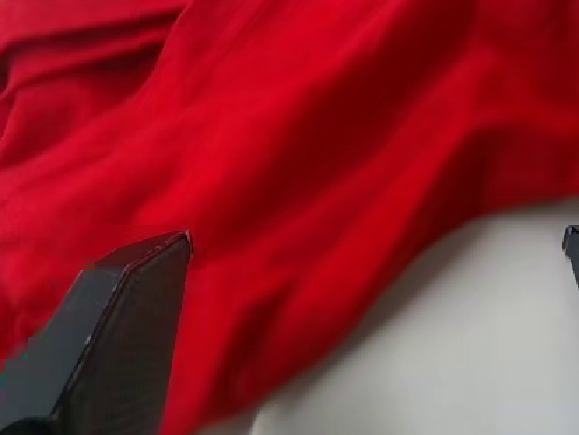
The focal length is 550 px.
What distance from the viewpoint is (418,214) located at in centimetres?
10.5

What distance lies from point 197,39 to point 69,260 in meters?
0.073

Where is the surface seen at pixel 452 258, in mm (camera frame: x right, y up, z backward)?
(33, -8, -112)

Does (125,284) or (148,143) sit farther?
(148,143)

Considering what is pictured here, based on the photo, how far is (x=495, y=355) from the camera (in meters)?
0.102

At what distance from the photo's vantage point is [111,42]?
6.78 inches

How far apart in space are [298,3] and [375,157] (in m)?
0.068

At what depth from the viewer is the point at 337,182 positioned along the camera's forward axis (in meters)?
0.116

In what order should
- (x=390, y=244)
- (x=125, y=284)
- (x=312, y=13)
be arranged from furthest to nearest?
1. (x=312, y=13)
2. (x=390, y=244)
3. (x=125, y=284)

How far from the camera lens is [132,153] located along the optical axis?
14.3 centimetres

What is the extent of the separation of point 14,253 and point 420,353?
100mm

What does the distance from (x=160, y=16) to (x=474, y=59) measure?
0.344ft

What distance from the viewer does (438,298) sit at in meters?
0.111

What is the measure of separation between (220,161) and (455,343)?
6.3 cm

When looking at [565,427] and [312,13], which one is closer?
[565,427]

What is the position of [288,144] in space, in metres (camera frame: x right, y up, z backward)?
(0.000, 0.016, -0.118)

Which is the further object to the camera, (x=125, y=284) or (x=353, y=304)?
(x=353, y=304)

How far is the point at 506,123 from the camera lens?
102 millimetres

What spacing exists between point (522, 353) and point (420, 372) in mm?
20

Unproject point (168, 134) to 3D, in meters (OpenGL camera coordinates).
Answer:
(-0.031, 0.021, -0.143)

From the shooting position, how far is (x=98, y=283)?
0.239 feet

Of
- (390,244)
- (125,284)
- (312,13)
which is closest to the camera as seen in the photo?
(125,284)

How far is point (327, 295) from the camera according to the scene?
0.346ft
